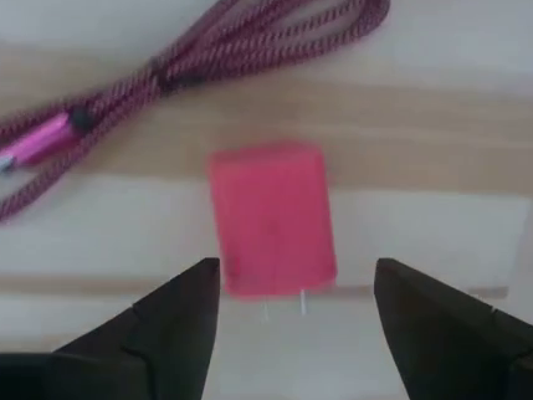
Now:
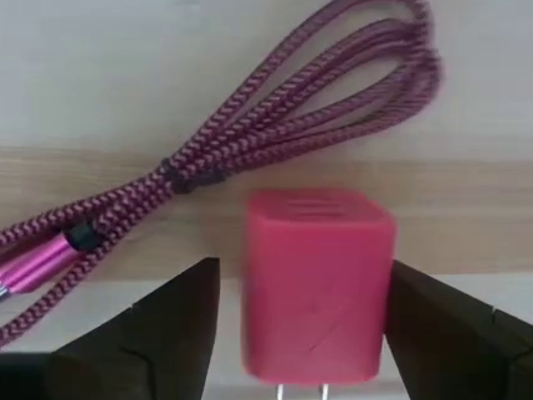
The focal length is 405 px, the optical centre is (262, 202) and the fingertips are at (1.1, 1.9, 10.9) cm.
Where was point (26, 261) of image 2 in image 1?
[30, 136]
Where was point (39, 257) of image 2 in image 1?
[43, 132]
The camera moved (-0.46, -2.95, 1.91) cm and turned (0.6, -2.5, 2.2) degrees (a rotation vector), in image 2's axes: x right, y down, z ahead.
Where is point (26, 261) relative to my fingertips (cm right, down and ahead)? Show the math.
Same point in image 1: (30, 136)
Lens distortion: small
Without the rotation = (30, 136) rotated by (-0.6, 2.5, -2.2) degrees = (51, 150)
Parallax in y = 150 - 261 = -111 px
Pixels from centre = 150 - 202 = -52 px
Depth = (focal length * move down - pixels from centre * move ahead) / parallax = (405 * (-2.95) - (-52) * 1.91) / (-111) = (-1194.75 - (-99.32)) / (-111) = -1095.43 / (-111) = 9.9 cm
Right of the camera = (x - centre x) * depth / focal length = (26 - 262) * 9.9 / 405 = -5.8 cm
Down from the camera = (y - centre y) * depth / focal length = (261 - 202) * 9.9 / 405 = 1.4 cm
Offset = (right, down, depth) - fingertips = (-5.8, 1.4, 9.9) - (1.1, 1.9, 10.9) = (-6.9, -0.5, -1.0) cm
Would closing now pinch that exact spot? no
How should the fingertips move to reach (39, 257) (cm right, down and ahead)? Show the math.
Same point in image 1: (43, 132)
Lens distortion: small
Without the rotation = (43, 132) rotated by (-0.6, 2.5, -2.2) degrees = (63, 146)
Parallax in y = 146 - 257 = -111 px
Pixels from centre = 146 - 202 = -56 px
Depth = (focal length * move down - pixels from centre * move ahead) / parallax = (405 * (-2.95) - (-56) * 1.91) / (-111) = (-1194.75 - (-106.96)) / (-111) = -1087.79 / (-111) = 9.8 cm
Right of the camera = (x - centre x) * depth / focal length = (39 - 262) * 9.8 / 405 = -5.4 cm
Down from the camera = (y - centre y) * depth / focal length = (257 - 202) * 9.8 / 405 = 1.3 cm
Offset = (right, down, depth) - fingertips = (-5.4, 1.3, 9.8) - (1.1, 1.9, 10.9) = (-6.5, -0.6, -1.1) cm
Would closing now pinch that exact spot? no
